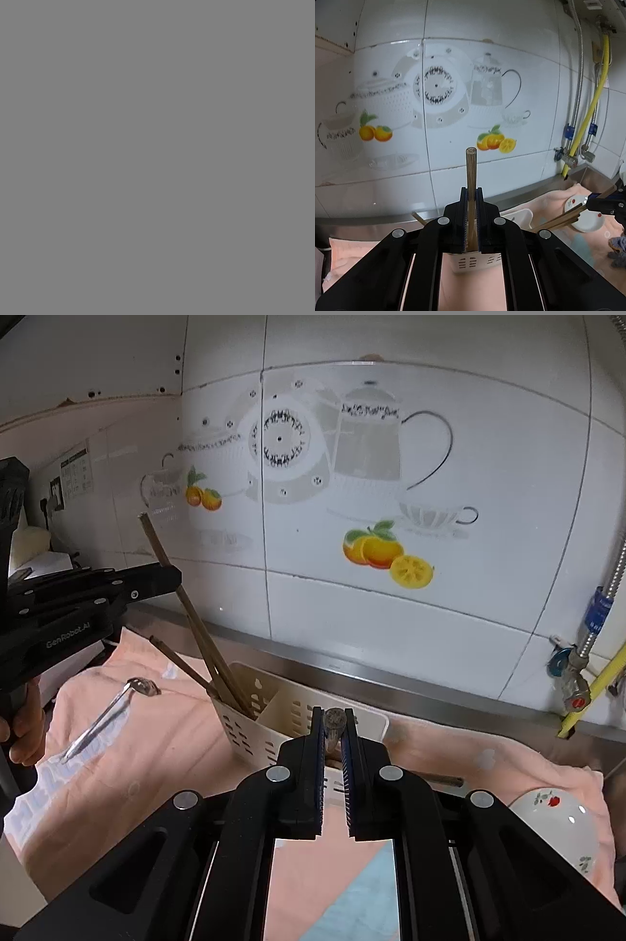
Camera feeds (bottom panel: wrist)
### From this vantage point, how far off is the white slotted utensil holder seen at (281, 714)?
0.351 m

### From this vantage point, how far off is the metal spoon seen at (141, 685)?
0.456 m

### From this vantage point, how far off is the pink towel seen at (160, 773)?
0.355 m

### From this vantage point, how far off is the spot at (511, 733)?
0.316 m

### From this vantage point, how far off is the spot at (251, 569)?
0.378 m

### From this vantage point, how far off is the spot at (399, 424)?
0.217 m

